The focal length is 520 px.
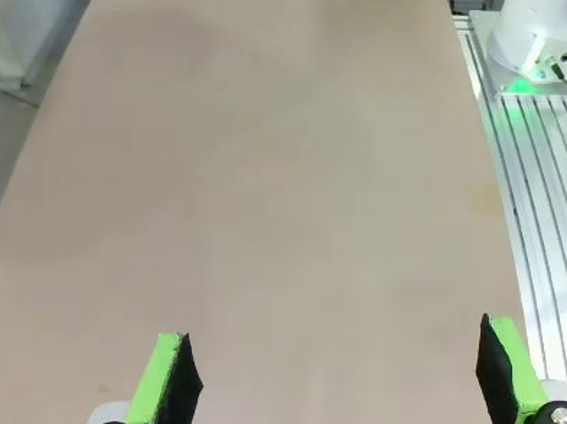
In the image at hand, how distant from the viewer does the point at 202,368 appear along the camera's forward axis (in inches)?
18.69

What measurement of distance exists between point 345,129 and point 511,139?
0.328 m

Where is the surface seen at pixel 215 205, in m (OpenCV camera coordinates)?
(-0.075, -0.007, 0.575)

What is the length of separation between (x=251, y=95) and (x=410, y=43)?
24.6 centimetres

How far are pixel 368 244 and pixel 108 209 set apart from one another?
0.294 meters

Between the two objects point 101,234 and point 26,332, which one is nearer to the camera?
point 26,332

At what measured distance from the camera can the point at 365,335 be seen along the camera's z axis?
1.591 feet

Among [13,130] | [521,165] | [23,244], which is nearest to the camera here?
[23,244]

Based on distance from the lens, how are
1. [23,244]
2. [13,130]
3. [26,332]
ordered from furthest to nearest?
[13,130], [23,244], [26,332]

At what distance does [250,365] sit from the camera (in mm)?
475

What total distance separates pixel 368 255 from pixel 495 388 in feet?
1.386

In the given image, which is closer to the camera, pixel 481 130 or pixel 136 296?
pixel 136 296

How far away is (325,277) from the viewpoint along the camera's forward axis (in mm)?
521

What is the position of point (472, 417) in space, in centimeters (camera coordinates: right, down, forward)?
(17.1, 18.9, 43.2)

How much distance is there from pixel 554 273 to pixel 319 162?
14.39 inches

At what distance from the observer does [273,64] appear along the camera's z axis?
2.297ft

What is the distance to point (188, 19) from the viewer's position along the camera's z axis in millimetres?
770

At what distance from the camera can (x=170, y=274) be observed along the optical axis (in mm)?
531

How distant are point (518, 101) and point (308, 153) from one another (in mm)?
449

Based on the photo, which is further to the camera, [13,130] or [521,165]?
[13,130]

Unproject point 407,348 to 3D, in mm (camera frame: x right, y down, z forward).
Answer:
(116, 129, 474)

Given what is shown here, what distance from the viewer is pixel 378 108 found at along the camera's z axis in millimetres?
643

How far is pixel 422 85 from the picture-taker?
664 millimetres
